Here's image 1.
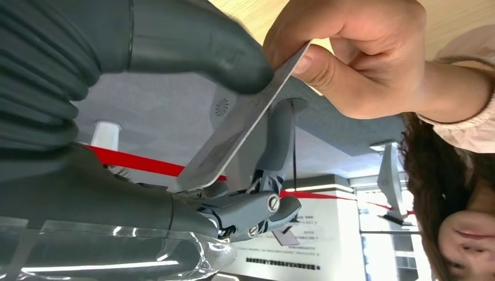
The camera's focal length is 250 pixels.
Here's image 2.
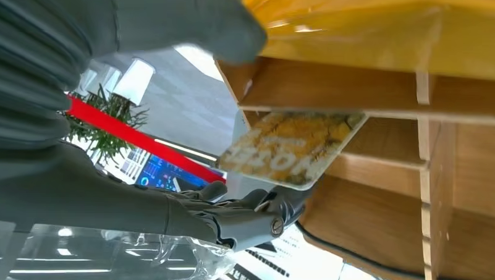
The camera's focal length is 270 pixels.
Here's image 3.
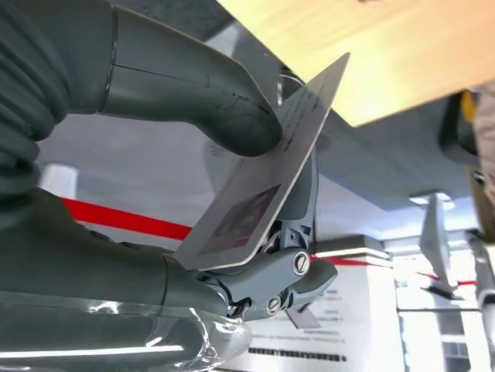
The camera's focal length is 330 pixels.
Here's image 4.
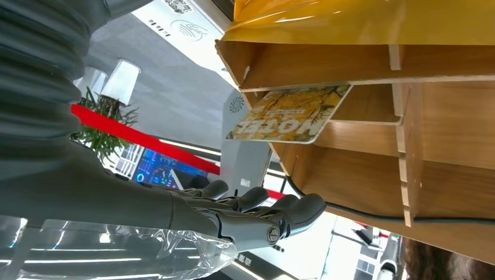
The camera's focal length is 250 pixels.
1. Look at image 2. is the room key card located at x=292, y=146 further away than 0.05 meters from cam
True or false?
true
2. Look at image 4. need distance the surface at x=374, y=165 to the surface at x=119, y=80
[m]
2.913 meters or so.
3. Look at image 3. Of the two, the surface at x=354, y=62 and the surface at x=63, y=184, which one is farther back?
The surface at x=63, y=184, by depth.
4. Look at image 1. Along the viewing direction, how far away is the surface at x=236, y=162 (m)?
Roughly 1.023 meters.
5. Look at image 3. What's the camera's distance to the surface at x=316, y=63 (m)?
That's 0.454 meters.
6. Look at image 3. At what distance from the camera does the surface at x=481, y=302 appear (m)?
Somewhere near 1.392 meters.
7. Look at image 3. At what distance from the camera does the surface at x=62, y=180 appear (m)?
2.649 meters or so.
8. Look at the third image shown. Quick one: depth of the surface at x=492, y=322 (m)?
I'd say 1.342 meters.
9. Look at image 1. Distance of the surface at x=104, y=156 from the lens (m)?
Maybe 0.798 meters.
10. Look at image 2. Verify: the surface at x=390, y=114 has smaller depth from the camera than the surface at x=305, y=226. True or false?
true
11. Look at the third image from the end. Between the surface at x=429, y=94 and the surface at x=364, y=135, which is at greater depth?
The more distant is the surface at x=364, y=135.
